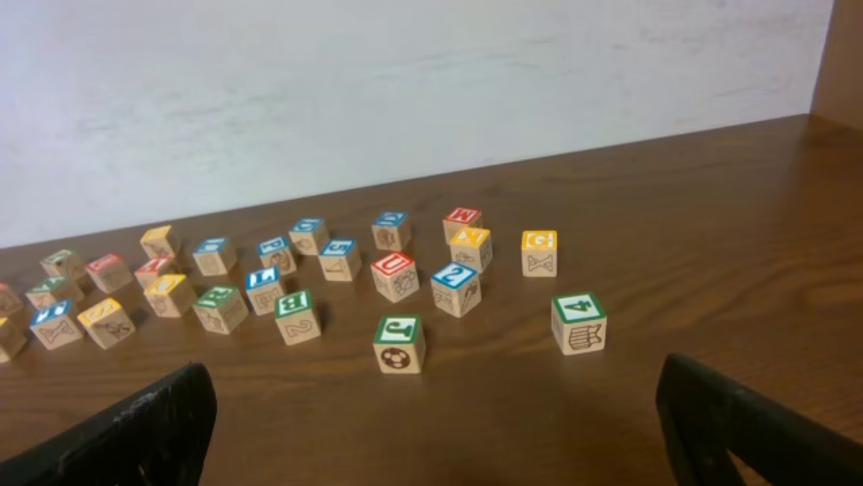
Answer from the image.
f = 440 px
Must the jaws be moved left so they line up with the block at (580, 321)? Yes or no? -> no
distance camera the block at (580, 321)
(Unit: centimetres) -> 29.7 centimeters
